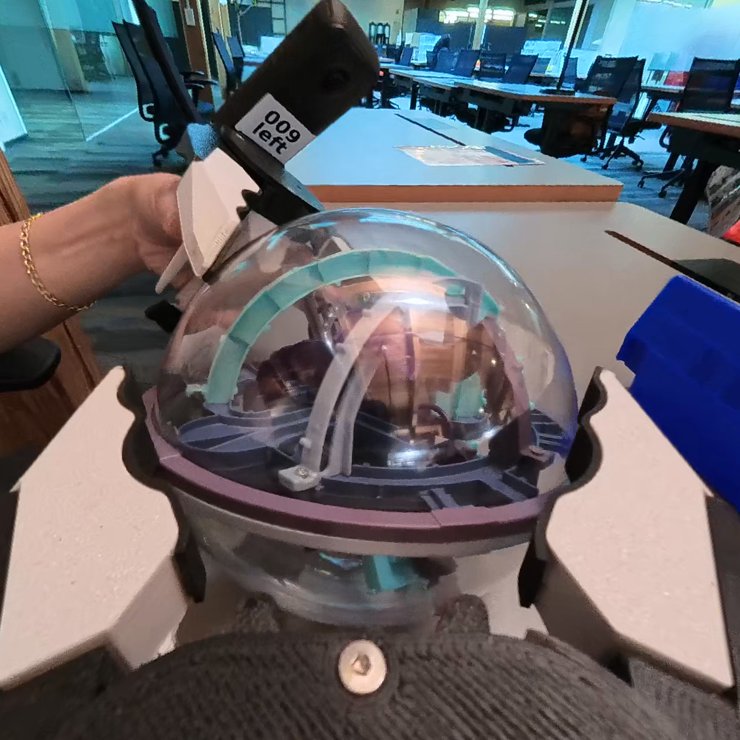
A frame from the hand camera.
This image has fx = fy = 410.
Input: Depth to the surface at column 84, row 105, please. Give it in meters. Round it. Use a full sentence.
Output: Along the camera's viewing axis, the surface at column 84, row 105 is 4.70 m out.
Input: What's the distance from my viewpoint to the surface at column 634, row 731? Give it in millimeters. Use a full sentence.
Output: The estimated depth of the surface at column 634, row 731 from the camera is 44 mm.
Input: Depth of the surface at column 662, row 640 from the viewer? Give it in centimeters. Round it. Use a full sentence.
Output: Seen from the camera, the surface at column 662, row 640 lies at a depth of 6 cm.
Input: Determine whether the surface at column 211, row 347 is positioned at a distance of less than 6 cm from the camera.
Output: no
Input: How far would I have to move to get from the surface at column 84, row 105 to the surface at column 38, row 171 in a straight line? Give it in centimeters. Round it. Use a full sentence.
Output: From the surface at column 84, row 105 to the surface at column 38, row 171 it is 191 cm.
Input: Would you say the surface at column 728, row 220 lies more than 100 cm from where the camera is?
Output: yes
